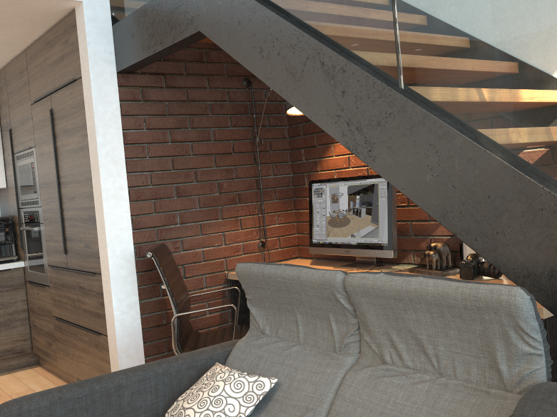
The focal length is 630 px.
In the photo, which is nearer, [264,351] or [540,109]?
[540,109]

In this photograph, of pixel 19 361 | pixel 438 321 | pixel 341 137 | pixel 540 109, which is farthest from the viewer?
pixel 19 361

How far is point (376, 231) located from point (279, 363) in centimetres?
144

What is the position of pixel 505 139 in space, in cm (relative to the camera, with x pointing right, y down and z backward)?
(62, -19, -171)

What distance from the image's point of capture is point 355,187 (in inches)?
144

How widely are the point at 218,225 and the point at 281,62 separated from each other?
1.80m

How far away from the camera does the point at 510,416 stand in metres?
1.43

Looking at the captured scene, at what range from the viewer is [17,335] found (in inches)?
197

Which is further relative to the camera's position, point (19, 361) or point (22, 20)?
point (19, 361)

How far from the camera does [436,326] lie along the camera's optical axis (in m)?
1.76

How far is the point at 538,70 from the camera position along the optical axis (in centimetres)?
162

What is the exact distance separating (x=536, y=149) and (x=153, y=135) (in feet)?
8.42

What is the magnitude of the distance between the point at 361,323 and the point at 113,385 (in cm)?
91

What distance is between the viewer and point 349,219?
370 centimetres

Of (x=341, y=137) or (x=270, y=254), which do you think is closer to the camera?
(x=341, y=137)

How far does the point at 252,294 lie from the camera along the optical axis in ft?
8.19

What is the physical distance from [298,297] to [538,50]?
44.4 inches

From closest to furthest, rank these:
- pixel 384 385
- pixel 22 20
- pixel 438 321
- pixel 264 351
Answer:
pixel 438 321 < pixel 384 385 < pixel 264 351 < pixel 22 20

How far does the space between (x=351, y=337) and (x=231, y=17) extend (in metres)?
1.42

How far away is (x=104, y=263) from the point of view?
3639mm

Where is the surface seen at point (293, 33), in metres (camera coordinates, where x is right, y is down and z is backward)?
(0.06, -0.64, -2.32)

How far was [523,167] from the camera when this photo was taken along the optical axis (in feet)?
5.50

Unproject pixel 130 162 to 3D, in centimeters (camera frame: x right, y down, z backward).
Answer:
(-86, -27, -368)
